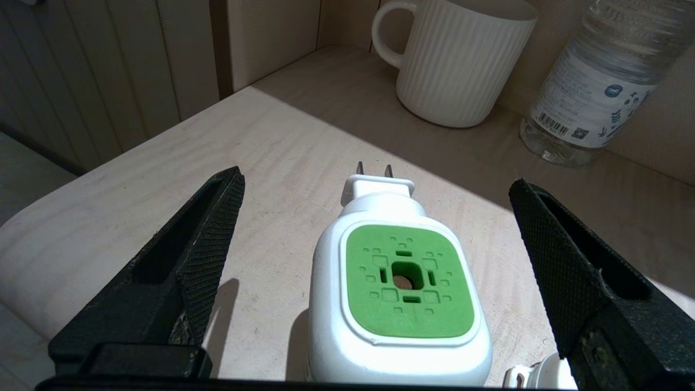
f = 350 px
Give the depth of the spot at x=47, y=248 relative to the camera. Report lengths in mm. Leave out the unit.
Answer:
174
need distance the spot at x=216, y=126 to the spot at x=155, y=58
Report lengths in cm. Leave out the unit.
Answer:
50.5
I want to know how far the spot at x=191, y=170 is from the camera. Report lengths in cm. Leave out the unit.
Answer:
22.4
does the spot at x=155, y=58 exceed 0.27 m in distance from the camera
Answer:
yep
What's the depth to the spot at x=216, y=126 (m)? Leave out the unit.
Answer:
0.258
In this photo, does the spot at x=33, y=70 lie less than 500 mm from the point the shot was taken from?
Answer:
nope
